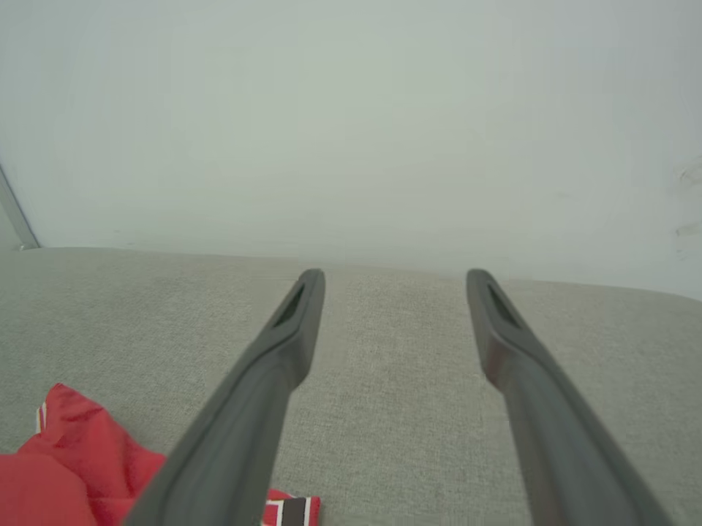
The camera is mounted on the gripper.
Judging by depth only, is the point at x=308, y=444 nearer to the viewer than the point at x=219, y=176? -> Yes
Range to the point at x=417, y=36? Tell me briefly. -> That's 50.6 centimetres.
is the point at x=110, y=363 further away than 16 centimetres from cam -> Yes
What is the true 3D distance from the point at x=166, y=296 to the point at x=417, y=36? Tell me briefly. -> roughly 48.7 centimetres
